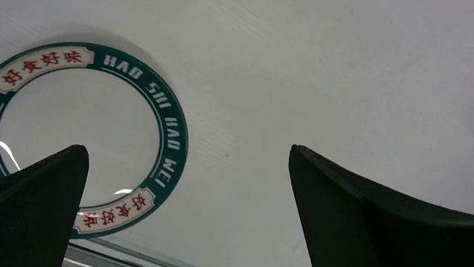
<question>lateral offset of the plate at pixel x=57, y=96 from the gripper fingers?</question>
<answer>Left 4.9 inches</answer>
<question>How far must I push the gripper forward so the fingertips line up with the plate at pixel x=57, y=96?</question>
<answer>Approx. 4.8 inches</answer>
